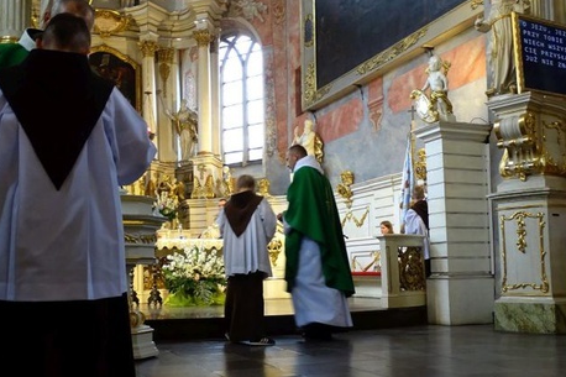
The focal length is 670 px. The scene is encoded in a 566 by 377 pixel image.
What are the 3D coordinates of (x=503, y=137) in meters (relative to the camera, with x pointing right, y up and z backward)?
(2.40, 0.55, -7.49)

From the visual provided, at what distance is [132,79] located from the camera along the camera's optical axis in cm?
1791

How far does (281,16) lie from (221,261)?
9860 millimetres

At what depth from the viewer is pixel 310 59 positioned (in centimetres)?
1585

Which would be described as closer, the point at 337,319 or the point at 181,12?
the point at 337,319

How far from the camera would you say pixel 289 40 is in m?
17.0

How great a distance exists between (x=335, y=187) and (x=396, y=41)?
131 inches

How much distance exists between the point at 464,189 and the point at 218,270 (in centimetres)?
336

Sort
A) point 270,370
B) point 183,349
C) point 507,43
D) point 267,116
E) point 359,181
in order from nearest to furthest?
point 270,370 < point 183,349 < point 507,43 < point 359,181 < point 267,116

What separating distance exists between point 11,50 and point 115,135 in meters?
0.53

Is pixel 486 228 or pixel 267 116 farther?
pixel 267 116

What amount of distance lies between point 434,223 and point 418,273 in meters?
0.71

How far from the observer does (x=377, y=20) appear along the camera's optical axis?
1328 centimetres

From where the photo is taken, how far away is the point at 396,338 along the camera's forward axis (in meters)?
6.56

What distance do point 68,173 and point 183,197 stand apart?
1479 cm

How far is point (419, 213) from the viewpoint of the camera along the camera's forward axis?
32.4 ft

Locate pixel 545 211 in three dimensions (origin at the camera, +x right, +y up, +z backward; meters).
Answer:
(2.73, -0.25, -7.13)

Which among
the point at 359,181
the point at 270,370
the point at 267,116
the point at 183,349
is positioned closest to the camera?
the point at 270,370

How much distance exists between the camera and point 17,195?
7.24 ft

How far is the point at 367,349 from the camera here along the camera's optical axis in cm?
562

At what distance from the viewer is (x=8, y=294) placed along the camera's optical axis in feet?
7.07

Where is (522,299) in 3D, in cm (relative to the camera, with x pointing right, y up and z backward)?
(251, -117, -712)
